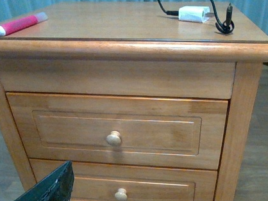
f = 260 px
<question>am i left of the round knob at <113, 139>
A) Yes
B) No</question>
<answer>B)</answer>
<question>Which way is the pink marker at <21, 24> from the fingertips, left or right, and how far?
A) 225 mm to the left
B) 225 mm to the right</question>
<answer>A)</answer>
